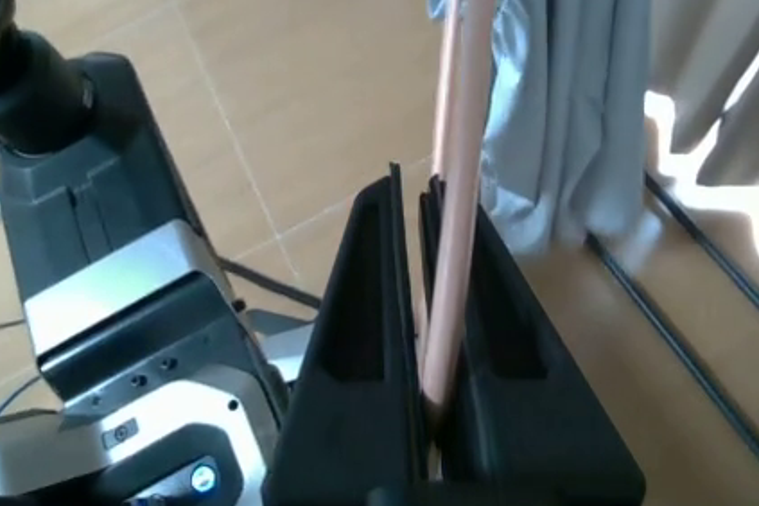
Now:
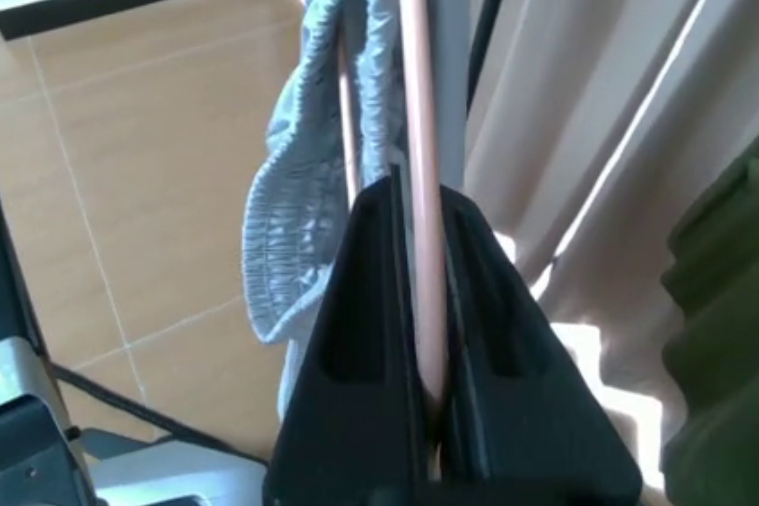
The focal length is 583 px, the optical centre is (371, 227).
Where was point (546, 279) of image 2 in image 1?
[713, 137]
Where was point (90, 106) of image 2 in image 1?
[216, 10]
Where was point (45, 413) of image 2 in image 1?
[213, 287]
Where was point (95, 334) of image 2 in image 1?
[250, 227]
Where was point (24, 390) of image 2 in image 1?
[192, 266]
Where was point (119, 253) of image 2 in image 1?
[261, 151]
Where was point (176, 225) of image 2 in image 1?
[310, 118]
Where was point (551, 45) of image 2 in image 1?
out of view
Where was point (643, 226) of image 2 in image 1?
out of view
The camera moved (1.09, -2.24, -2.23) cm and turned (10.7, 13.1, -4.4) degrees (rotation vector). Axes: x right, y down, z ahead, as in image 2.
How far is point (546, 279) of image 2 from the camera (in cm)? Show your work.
In image 1: (713, 137)
Lens distortion: small
Corrected for the turn = (713, 137) rotated by (-10.7, -13.1, 4.4) degrees = (552, 269)
Shift in y = 269 - 279 = -10 px
Pixels from centre = 269 - 227 = 42 px
Depth = (focal length · move down - pixels from centre · move ahead) / shift = (583 · (-2.24) - 42 · (-2.23)) / (-10) = (-1305.92 - (-93.66)) / (-10) = -1212.26 / (-10) = 121.2 cm
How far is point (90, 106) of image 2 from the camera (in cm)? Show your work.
In image 1: (216, 10)
Lens distortion: small
Corrected for the turn = (216, 10) rotated by (-10.7, -13.1, 4.4) degrees = (89, 98)
Shift in y = 98 - 106 = -8 px, too small to triangulate
Depth by eye ≈ 156.4 cm
